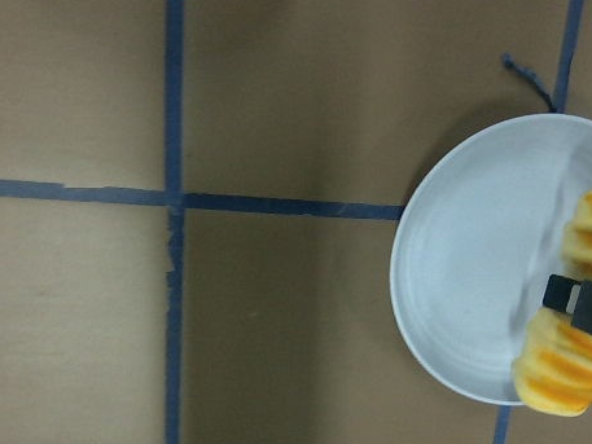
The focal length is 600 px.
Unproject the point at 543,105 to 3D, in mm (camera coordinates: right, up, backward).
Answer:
(163, 77, -392)

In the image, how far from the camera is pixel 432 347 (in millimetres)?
403

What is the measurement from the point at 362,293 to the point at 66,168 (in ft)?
0.656

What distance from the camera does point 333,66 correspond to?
1.213 ft

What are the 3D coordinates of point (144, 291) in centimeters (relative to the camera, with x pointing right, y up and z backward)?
(-9.6, -4.5, -38.6)

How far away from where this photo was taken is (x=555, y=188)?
0.402 metres

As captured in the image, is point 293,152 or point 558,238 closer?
point 293,152

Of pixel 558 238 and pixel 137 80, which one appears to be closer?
pixel 137 80

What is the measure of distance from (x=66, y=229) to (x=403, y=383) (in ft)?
0.812

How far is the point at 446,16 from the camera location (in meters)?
0.371

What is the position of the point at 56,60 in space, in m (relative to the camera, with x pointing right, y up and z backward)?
(-0.134, 0.091, -0.352)

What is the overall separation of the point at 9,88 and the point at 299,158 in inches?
6.66

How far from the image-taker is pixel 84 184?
368mm

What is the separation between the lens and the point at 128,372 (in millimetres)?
396

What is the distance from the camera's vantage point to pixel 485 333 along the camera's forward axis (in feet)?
1.374

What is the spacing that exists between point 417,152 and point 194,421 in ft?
0.771

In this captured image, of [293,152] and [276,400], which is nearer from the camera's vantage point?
[293,152]

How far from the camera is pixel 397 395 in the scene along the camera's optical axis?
42.4 centimetres

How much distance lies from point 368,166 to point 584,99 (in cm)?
15.3

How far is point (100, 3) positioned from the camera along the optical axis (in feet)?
1.141

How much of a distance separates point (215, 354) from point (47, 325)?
106 millimetres
